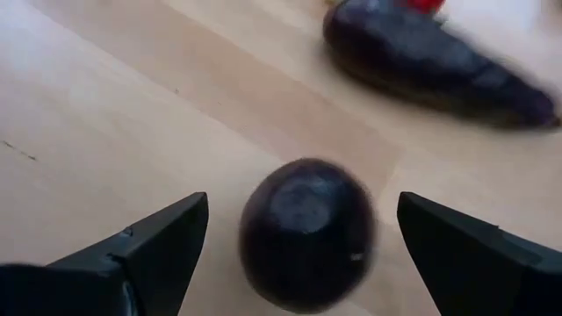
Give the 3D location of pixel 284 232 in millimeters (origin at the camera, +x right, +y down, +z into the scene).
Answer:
(2, 30, 114)

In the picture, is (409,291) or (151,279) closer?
(151,279)

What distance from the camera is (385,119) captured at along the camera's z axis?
181 millimetres

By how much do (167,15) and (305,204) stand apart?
0.159m

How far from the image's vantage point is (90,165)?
0.541ft

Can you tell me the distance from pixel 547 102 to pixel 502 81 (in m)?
0.033

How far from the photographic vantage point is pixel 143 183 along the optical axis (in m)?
0.164

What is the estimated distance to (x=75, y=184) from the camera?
0.532ft

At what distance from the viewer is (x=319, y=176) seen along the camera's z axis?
123mm

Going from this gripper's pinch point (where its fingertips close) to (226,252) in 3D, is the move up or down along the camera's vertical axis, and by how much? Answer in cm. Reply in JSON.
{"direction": "down", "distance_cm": 3.4}

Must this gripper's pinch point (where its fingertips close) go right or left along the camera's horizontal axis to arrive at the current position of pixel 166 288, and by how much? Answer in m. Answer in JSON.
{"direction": "left", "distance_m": 0.042}

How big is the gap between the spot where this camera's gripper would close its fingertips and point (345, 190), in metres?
0.022

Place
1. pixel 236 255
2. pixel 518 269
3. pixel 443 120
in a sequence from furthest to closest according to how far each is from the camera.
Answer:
pixel 443 120 > pixel 236 255 > pixel 518 269

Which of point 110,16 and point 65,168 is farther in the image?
point 110,16

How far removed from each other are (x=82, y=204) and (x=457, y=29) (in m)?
0.267

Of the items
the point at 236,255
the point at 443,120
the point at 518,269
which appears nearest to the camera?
the point at 518,269

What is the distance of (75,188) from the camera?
6.37 inches

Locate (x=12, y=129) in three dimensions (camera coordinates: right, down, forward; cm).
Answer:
(-15.9, -1.7, 16.7)

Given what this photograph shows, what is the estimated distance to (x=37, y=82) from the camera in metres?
0.174

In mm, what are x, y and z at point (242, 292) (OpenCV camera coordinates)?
(-20, 74, 155)

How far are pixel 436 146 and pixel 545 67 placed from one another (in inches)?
4.04

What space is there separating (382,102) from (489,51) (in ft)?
0.291

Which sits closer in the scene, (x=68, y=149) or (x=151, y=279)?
(x=151, y=279)

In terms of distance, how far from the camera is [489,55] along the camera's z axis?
0.526 feet

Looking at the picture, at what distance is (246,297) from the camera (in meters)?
0.155

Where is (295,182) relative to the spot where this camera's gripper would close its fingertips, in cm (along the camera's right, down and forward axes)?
(-0.4, -0.8, 1.2)

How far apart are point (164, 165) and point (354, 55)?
128mm
